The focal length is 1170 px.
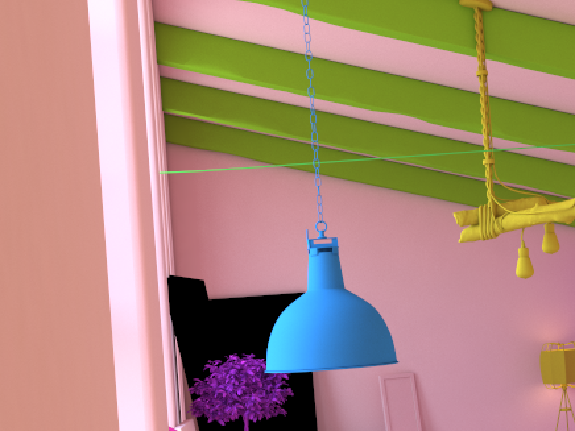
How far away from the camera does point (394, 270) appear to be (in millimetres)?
12356

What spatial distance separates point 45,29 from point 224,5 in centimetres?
726

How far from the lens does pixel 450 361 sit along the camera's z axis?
12.3m

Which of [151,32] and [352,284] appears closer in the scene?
[151,32]

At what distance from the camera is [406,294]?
12.3 meters

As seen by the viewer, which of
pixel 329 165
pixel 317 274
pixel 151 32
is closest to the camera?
pixel 317 274

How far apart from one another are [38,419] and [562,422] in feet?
40.6

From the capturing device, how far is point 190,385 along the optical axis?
6449 millimetres

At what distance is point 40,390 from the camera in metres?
0.58

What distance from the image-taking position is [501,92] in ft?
28.4

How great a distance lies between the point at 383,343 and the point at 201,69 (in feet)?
15.2

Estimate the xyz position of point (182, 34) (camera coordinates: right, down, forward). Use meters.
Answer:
(-0.75, -1.29, 8.65)

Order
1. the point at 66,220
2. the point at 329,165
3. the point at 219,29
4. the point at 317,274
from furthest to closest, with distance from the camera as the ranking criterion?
1. the point at 329,165
2. the point at 219,29
3. the point at 317,274
4. the point at 66,220

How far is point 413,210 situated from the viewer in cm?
1244

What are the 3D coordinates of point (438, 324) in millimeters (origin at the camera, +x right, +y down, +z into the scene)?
(1607, 1162, 12334)

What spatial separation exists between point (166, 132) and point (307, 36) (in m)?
4.20

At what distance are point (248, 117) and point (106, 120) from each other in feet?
26.5

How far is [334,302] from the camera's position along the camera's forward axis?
443 centimetres

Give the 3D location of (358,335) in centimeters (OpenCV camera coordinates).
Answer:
(26, 45, 435)

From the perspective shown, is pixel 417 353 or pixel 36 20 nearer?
pixel 36 20

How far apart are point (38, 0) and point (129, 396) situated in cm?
174

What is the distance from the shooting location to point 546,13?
6.73 meters

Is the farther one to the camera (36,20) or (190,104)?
(190,104)
